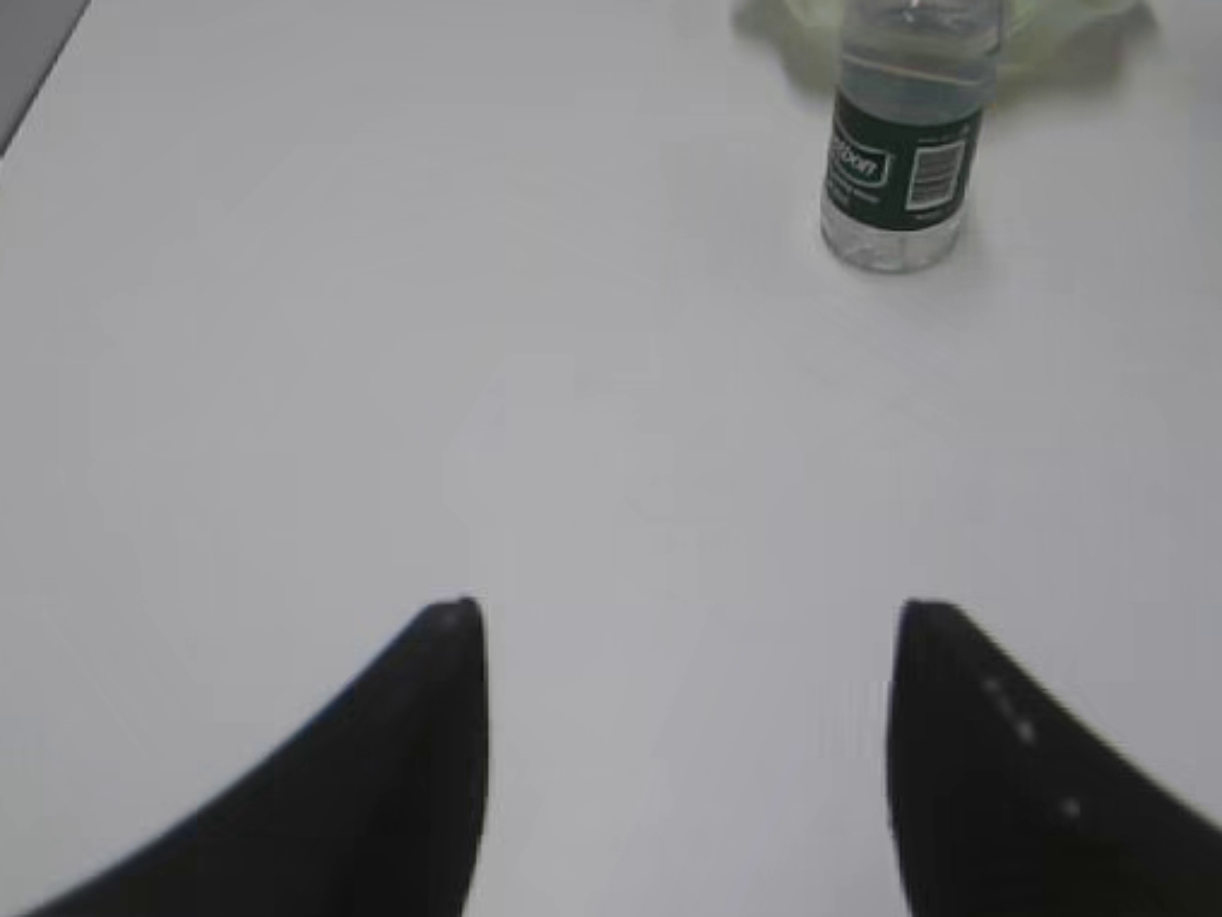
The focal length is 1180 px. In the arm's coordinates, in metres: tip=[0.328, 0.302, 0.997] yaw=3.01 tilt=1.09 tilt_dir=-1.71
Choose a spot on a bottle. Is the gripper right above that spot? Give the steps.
Bottle: at (924, 27)
Going straight down, the gripper lands: below the image
Error right in the image ~ 0.089 m
Error up in the image ~ 0.310 m
Image right, in the arm's axes = (cos(yaw), sin(yaw)) = (cos(3.01), sin(3.01)) = (-0.991, 0.131)
Image up, in the arm's axes = (-sin(yaw), cos(yaw)) = (-0.131, -0.991)
Move = error right * image right + error up * image up = 0.089 * (-0.991, 0.131) + 0.310 * (-0.131, -0.991) = (-0.129, -0.296) m
Goal = tip + move = (0.328, 0.302) + (-0.129, -0.296) = (0.199, 0.006) m
Length of the move = sqrt((-0.129)**2 + (-0.296)**2) = 0.323 m
Lined up (within 0.02 m)? 0.323 >= 0.02, so no
